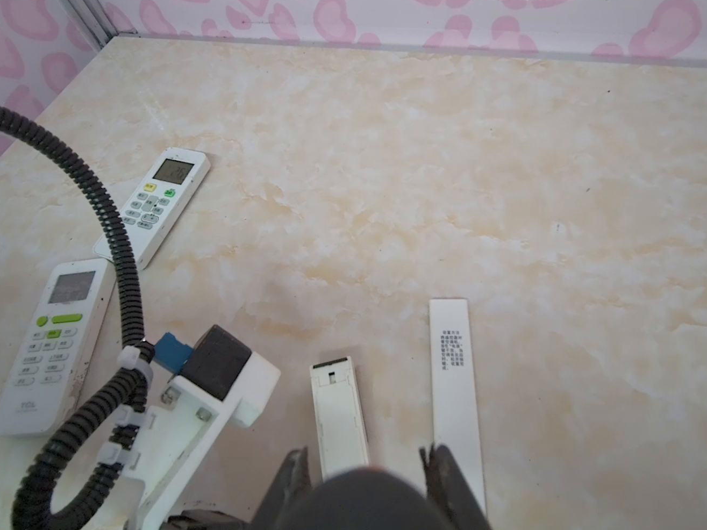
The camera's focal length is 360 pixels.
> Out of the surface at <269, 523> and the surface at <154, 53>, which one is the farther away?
The surface at <154, 53> is deeper.
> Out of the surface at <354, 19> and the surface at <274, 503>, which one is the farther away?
The surface at <354, 19> is deeper.
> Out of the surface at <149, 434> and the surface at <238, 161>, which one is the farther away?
The surface at <238, 161> is deeper.
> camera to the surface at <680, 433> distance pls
The surface at <680, 433> sits about 21.7 cm away.
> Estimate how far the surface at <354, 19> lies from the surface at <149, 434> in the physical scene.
48.8 cm
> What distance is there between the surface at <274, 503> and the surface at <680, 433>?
Around 26.5 cm, point to point.
